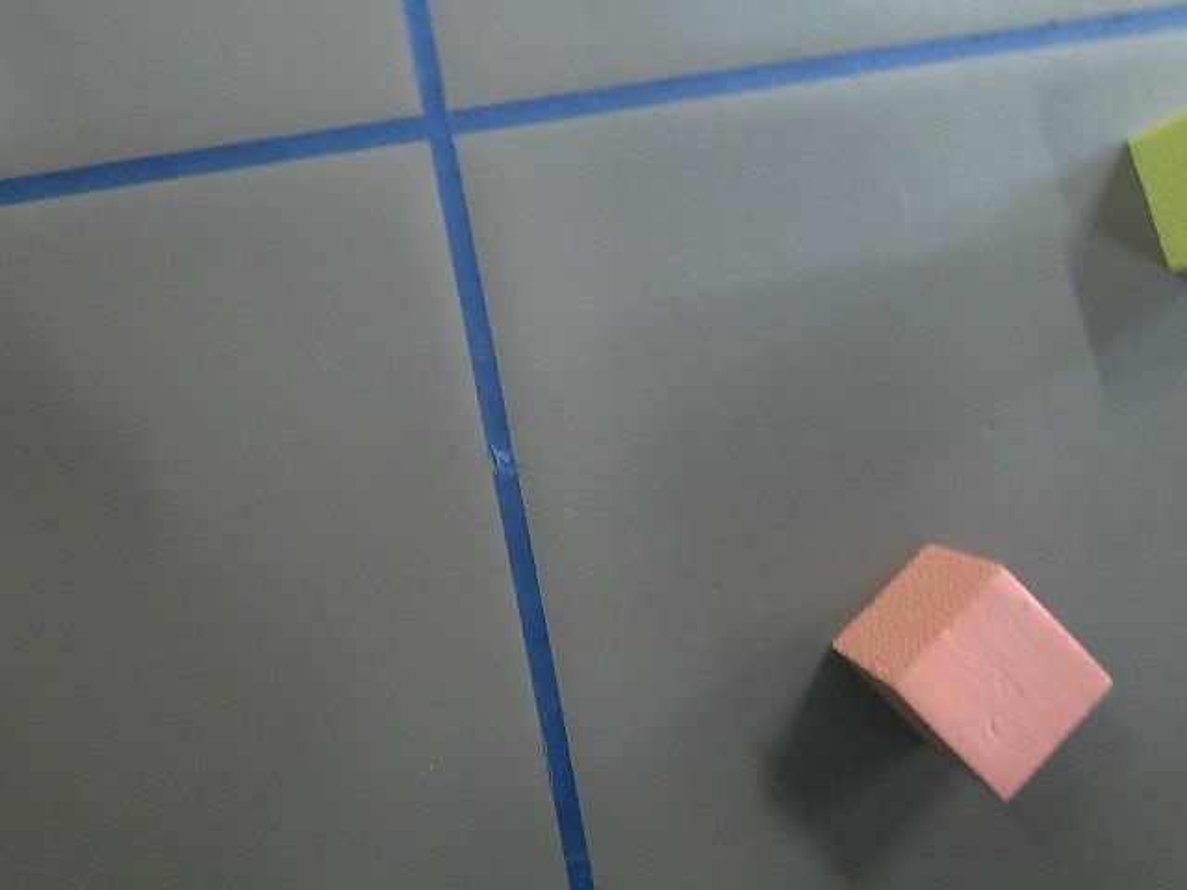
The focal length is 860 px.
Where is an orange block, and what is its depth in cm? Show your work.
Pixel: (961, 649)
Opposite edges: (915, 726), (1035, 602)
Size in pixels = sqrt((1035 - 915)^2 + (726 - 602)^2) = 173 px
Physical size: about 6.2 cm
Depth = focal length * physical size / size in pixels = 860 * 6.2 / 173 = 30.8 cm
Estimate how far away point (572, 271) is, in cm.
34.5
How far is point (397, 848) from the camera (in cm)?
34.0
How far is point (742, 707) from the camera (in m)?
0.356
